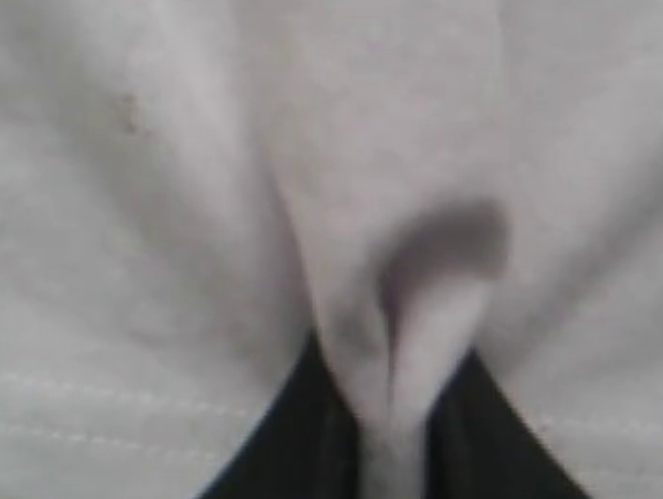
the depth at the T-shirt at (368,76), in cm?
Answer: 11.2 centimeters
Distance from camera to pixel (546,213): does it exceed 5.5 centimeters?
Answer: yep
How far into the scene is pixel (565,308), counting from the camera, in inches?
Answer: 4.9 inches
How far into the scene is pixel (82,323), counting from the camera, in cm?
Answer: 13.7 centimeters
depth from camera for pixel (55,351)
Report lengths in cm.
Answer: 13.9 centimeters
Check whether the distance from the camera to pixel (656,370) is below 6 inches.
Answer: yep
